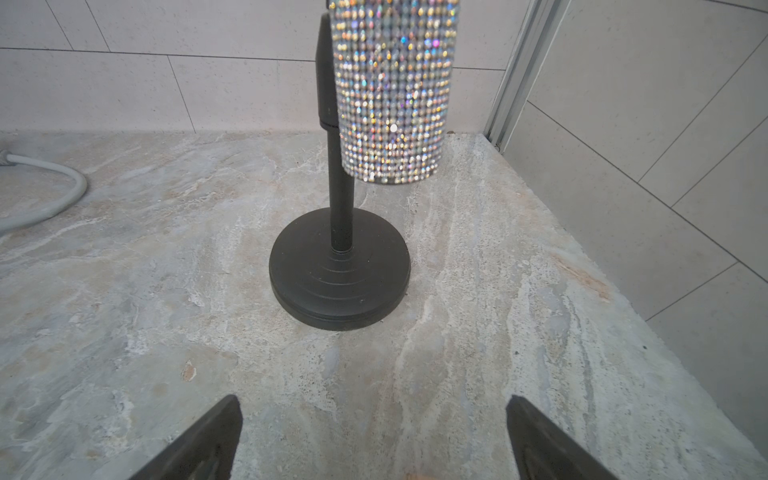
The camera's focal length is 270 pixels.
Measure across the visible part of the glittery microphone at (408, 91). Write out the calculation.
Physical size ≈ 3.6 cm
Edges: (336, 91), (449, 91)
Size in pixels = 449 - 336 = 113 px
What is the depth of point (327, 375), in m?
0.171
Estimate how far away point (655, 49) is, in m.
0.246
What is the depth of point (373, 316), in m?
0.191
